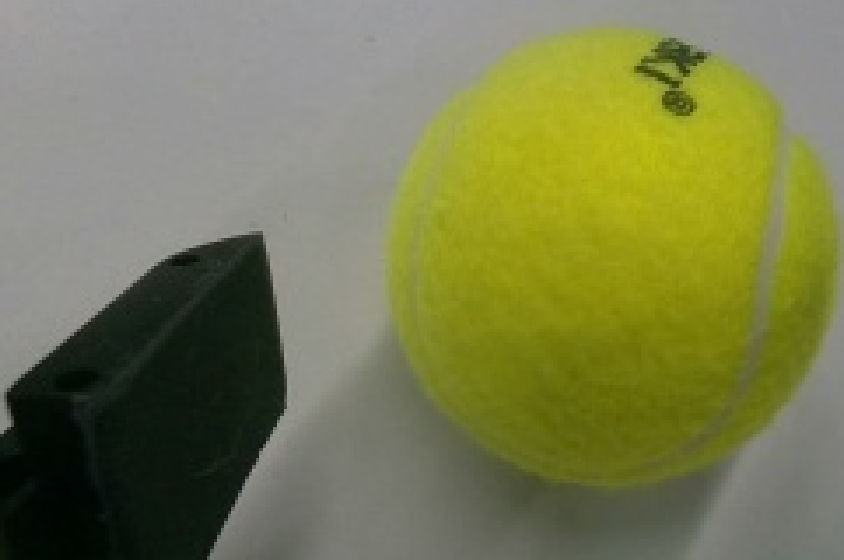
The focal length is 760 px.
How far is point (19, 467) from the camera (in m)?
0.07
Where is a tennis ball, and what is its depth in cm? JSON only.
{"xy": [614, 222], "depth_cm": 8.6}
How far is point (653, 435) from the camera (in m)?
0.10
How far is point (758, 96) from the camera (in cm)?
9.9
